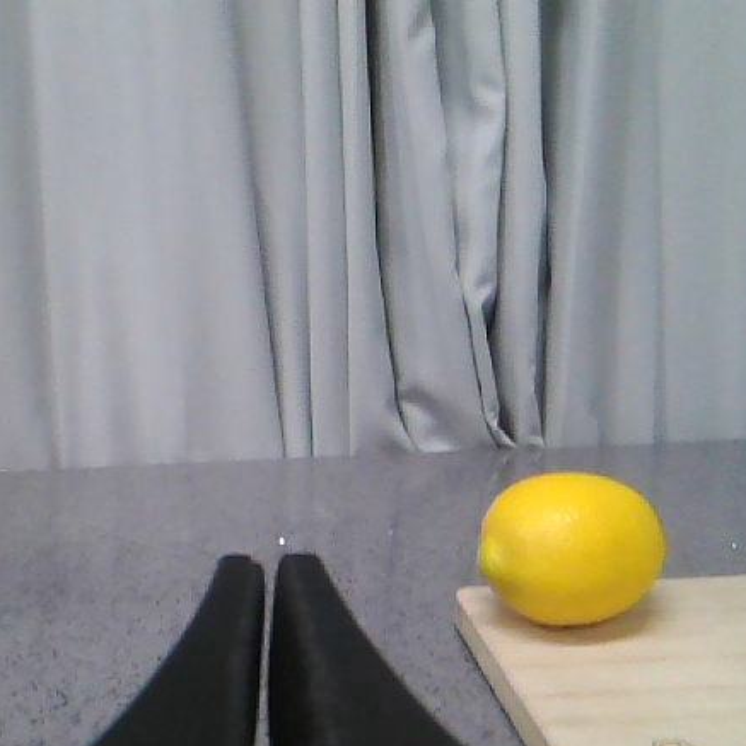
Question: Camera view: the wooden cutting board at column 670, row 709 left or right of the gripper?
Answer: Looks like right.

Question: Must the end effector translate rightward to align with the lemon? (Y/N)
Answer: Y.

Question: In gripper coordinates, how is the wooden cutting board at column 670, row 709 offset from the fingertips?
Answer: Move the gripper 147 millimetres to the right, 150 millimetres down and 147 millimetres forward.

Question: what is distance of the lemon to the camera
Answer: The camera is 347 millimetres from the lemon.

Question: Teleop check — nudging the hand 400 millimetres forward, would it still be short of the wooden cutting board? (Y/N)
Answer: N.

